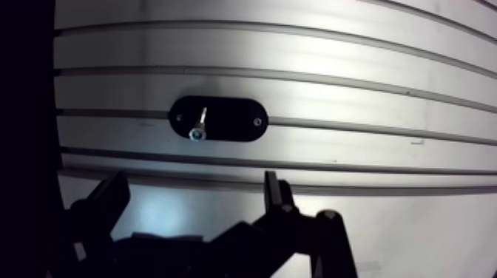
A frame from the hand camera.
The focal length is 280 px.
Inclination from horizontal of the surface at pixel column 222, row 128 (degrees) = 13°
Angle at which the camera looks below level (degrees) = 74°
